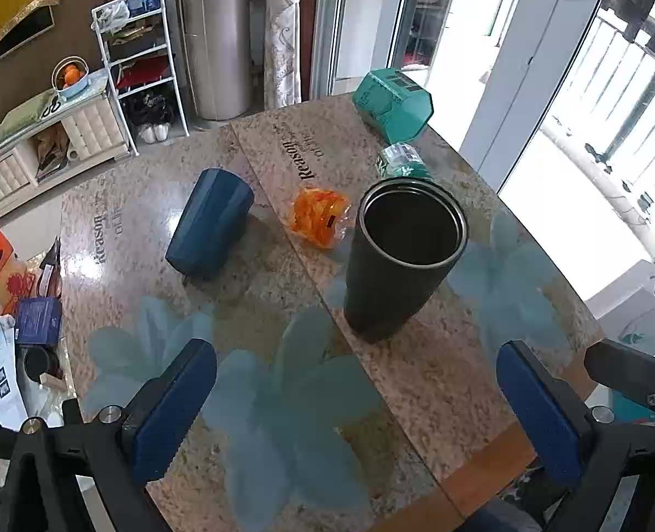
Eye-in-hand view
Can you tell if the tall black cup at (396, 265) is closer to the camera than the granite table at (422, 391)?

Yes.

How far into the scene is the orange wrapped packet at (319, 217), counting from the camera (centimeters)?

Estimated at 35.6 centimeters.

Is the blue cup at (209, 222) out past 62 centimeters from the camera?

No.

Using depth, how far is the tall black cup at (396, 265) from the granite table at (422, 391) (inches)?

Close to 7.4 inches.

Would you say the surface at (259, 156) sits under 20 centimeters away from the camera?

No.

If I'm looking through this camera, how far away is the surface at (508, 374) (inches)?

It's roughly 3.8 inches from the lens.

